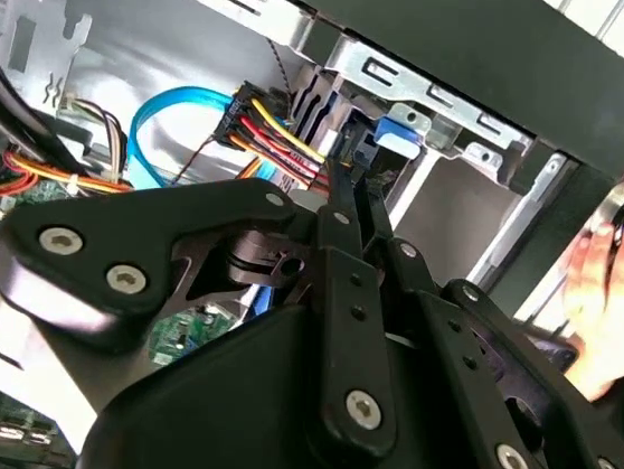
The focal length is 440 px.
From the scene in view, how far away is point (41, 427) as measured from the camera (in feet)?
1.262

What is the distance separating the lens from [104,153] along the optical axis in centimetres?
30.4

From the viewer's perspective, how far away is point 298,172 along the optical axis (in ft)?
0.548

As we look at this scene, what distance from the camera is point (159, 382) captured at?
63 millimetres

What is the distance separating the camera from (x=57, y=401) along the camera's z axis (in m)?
0.068

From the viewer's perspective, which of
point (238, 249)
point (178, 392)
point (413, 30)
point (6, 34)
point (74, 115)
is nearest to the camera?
point (178, 392)

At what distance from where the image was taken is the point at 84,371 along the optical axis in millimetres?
66

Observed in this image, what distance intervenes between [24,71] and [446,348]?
244mm

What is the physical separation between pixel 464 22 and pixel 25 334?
13.9 centimetres

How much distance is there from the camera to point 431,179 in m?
0.285

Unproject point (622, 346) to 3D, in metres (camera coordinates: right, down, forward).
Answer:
(0.295, 0.106, 0.417)

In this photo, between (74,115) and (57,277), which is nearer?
(57,277)

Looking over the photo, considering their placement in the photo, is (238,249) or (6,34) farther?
(6,34)

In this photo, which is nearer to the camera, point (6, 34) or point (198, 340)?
point (6, 34)

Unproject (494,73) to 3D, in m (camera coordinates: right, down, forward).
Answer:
(0.060, -0.053, 0.143)

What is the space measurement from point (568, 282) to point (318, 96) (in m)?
0.324

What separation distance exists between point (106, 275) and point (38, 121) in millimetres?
165

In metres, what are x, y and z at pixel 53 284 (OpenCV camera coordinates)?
(-0.038, 0.007, 0.064)

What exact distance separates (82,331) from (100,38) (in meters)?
0.266

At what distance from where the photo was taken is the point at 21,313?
6.8 centimetres

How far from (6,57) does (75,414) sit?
22.5 cm

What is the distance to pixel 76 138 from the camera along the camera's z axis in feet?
0.954

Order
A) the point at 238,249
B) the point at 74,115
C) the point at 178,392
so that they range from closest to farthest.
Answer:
the point at 178,392 → the point at 238,249 → the point at 74,115
